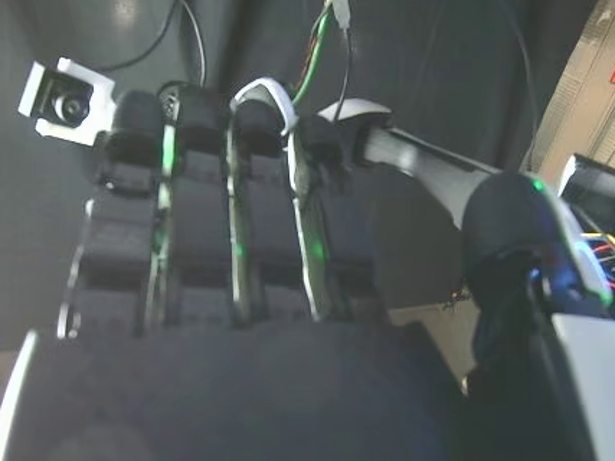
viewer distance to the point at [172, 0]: 71.6 cm.
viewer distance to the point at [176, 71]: 76.6 cm.
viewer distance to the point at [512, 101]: 116.1 cm.
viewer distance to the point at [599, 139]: 285.0 cm.
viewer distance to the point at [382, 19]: 90.9 cm.
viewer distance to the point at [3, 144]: 74.9 cm.
